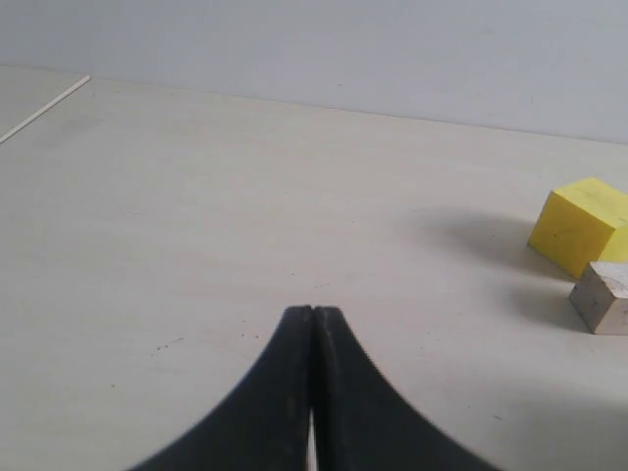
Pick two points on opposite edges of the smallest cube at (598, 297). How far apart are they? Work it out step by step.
Physical size ≈ 5.4 cm
Edges: (598, 261), (598, 334)
Size in the image = 334 − 261 = 73 px
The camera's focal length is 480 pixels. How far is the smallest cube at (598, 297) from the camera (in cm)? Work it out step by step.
Depth = focal length × physical size ÷ size in the image = 480 × 5.4 ÷ 73 = 35.5 cm
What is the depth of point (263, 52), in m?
0.63
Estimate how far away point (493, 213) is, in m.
0.49
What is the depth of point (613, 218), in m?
0.39
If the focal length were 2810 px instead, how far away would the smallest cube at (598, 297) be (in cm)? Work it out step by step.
Depth = focal length × physical size ÷ size in the image = 2810 × 5.4 ÷ 73 = 207.9 cm
